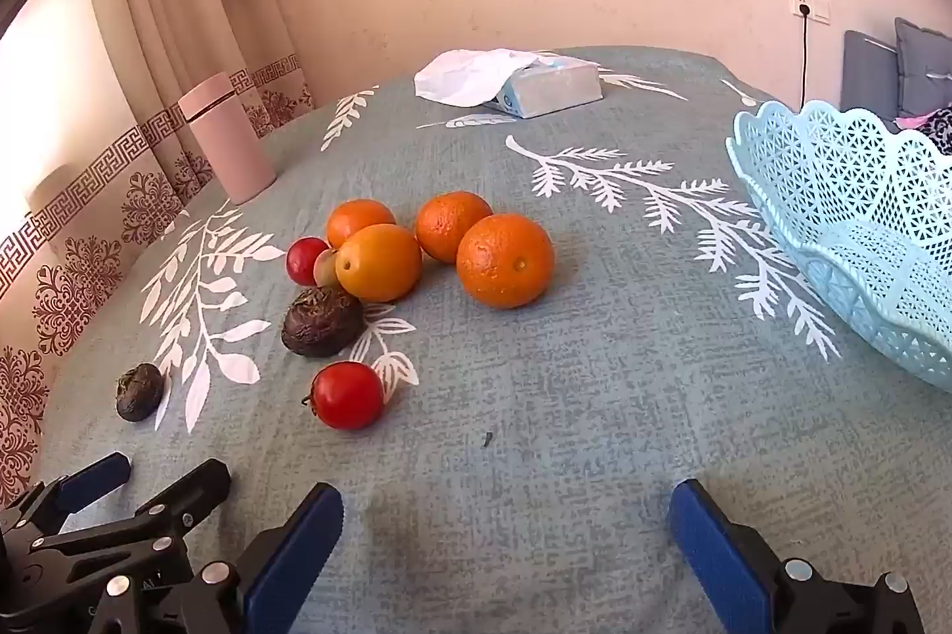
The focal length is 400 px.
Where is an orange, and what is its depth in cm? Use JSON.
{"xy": [504, 264], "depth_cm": 15.0}
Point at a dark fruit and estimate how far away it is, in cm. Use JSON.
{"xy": [325, 318], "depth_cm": 16.7}
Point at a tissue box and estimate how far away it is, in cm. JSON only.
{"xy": [551, 84], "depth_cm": 29.0}
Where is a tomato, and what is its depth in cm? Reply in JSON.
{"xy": [347, 389], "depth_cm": 13.7}
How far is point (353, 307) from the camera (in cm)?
17.6
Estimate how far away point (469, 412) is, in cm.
14.2
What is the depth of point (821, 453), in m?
0.101
